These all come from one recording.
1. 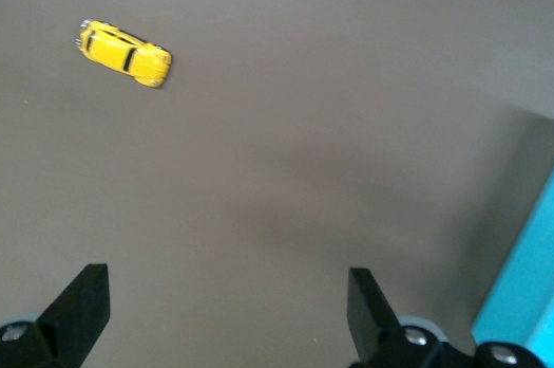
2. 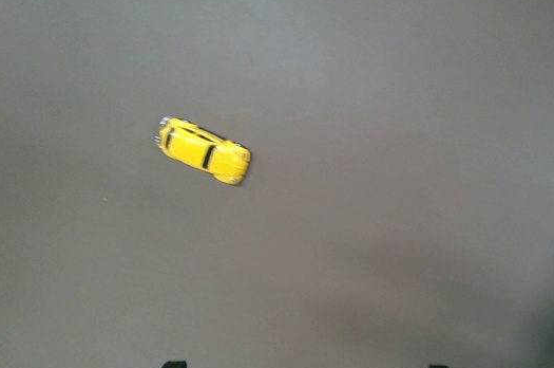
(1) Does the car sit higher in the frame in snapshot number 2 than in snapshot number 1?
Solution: no
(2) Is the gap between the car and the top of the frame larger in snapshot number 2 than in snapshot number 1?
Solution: yes
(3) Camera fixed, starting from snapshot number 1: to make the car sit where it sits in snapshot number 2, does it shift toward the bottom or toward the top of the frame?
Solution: toward the bottom
